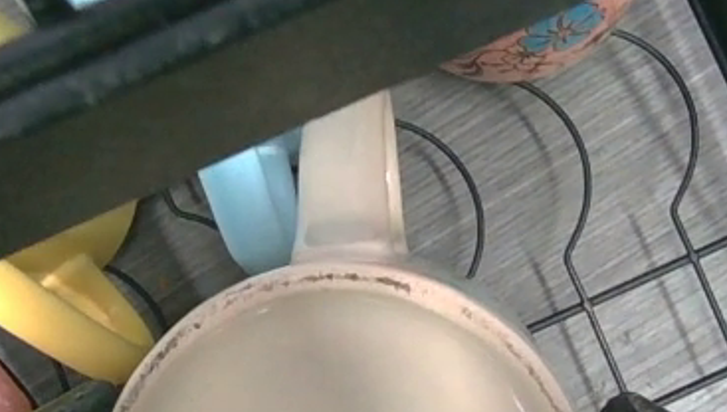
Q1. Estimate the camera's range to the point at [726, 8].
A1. 24.9 cm.

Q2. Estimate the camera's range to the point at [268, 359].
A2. 11.7 cm.

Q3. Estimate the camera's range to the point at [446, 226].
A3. 28.7 cm.

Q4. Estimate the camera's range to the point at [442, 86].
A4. 29.4 cm.

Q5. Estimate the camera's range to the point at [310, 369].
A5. 11.7 cm.

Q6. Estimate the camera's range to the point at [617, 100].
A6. 28.9 cm.

